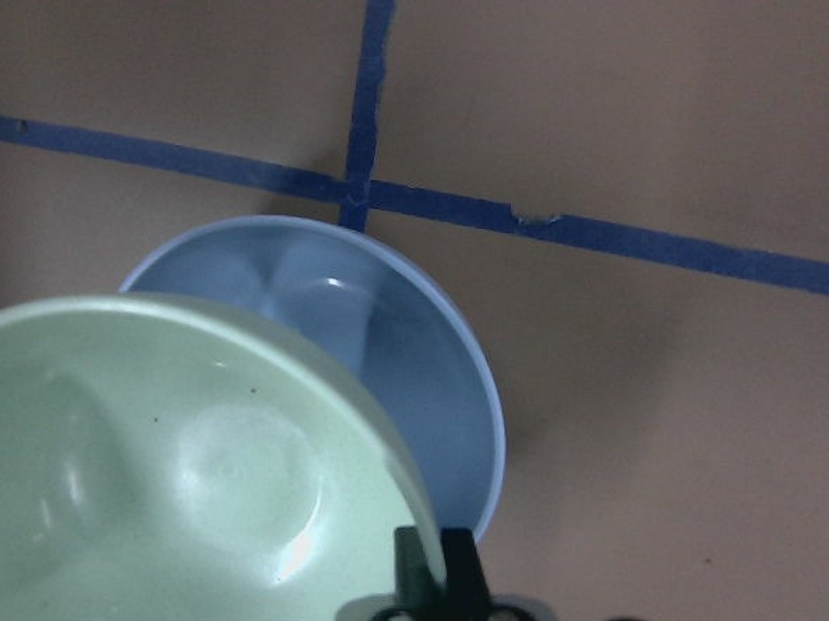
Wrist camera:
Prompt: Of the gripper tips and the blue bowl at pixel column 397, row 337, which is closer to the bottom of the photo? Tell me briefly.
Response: The gripper tips are closer to the bottom edge than the blue bowl at pixel column 397, row 337.

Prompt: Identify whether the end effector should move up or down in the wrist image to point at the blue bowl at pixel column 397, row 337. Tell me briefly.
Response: Up, toward the blue bowl at pixel column 397, row 337.

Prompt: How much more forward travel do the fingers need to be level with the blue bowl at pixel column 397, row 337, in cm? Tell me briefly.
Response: 8 cm more.

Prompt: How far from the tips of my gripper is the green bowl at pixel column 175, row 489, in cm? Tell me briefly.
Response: Distance is 8 cm.

